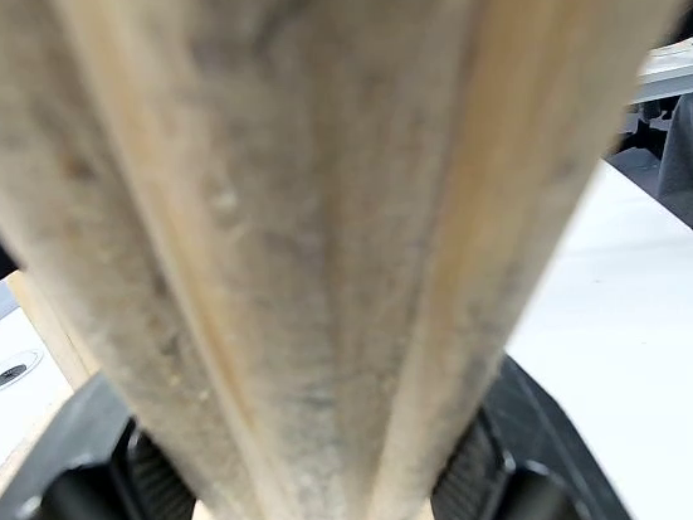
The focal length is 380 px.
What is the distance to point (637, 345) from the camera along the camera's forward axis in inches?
8.40

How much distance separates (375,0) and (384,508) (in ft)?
0.240

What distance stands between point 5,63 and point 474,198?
0.043m

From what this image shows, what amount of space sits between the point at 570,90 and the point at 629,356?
8.92 inches

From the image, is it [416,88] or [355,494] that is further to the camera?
[355,494]

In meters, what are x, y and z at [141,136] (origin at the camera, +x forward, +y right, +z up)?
(0.034, -0.018, 0.011)

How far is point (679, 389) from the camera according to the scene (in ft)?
0.616

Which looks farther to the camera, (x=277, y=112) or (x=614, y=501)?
(x=614, y=501)

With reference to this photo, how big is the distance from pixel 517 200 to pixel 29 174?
0.152 feet

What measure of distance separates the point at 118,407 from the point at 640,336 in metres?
0.255

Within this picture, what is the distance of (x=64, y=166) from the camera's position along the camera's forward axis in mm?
34

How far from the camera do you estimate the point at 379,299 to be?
4.1 centimetres

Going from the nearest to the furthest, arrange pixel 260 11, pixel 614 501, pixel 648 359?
pixel 260 11, pixel 614 501, pixel 648 359

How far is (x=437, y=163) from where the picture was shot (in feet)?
0.118

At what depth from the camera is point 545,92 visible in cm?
3.4

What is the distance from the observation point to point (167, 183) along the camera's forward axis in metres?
0.035

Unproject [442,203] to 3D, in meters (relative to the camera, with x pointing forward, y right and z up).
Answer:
(0.038, 0.009, 0.005)

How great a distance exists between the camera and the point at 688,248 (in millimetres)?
276

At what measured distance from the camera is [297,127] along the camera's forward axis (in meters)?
0.033

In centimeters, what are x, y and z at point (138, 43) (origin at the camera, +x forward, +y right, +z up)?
(3.0, -1.7, 1.7)

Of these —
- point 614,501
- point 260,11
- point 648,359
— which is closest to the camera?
point 260,11

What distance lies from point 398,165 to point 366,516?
0.063 meters
